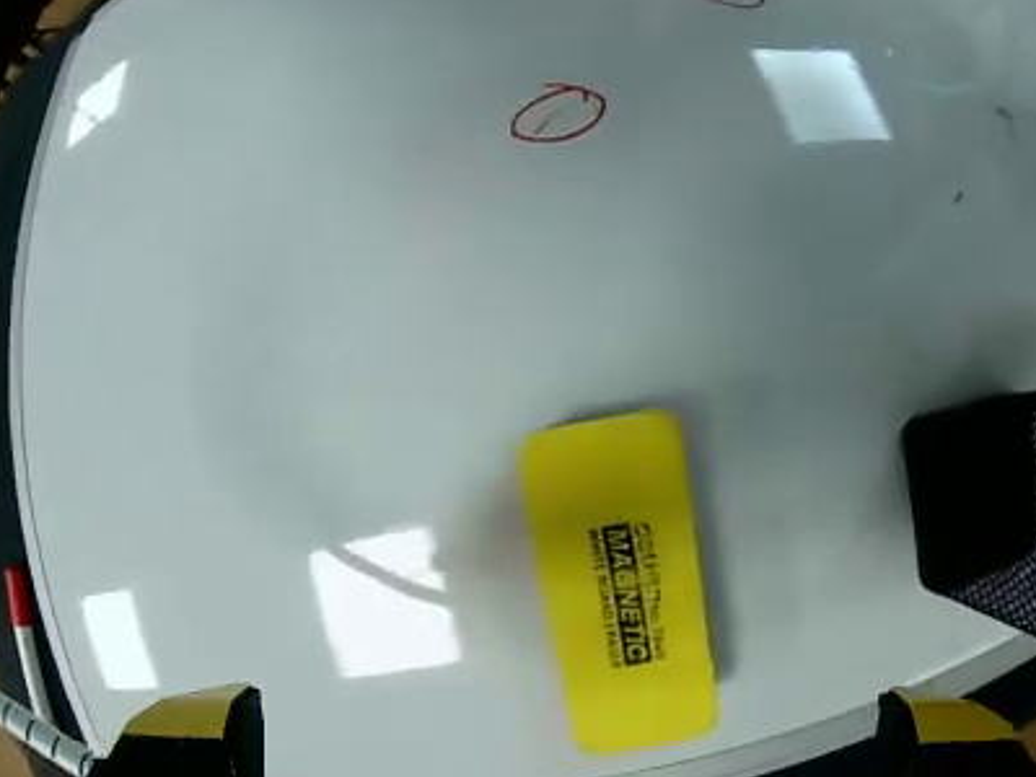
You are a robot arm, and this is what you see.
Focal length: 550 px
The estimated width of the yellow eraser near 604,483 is 5 centimetres.
